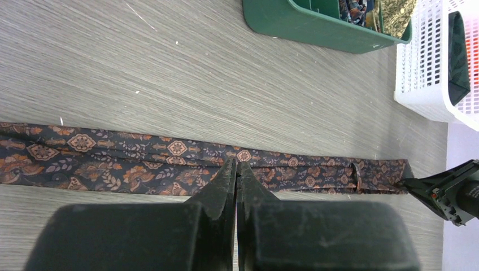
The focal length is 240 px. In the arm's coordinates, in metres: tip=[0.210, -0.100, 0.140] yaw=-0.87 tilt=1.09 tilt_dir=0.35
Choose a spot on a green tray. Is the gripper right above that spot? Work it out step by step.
Green tray: pixel (303, 21)
Going straight down, the gripper lands at: (167, 165)
Error right in the image ≈ 0.132 m
Error up in the image ≈ 0.170 m
Image right, in the arm's axes = (cos(yaw), sin(yaw)) = (cos(-0.87), sin(-0.87)) = (0.645, -0.764)
Image up, in the arm's axes = (-sin(yaw), cos(yaw)) = (0.764, 0.645)
Move = error right · image right + error up · image up = 0.132 · (0.645, -0.764) + 0.170 · (0.764, 0.645) = (0.215, 0.009) m
Target = tip + move = (0.210, -0.100) + (0.215, 0.009) = (0.425, -0.091) m
Distance to move = √(0.215² + 0.009²) = 0.215 m
Lined up (within 0.02 m)? 0.215 ≥ 0.02, so no
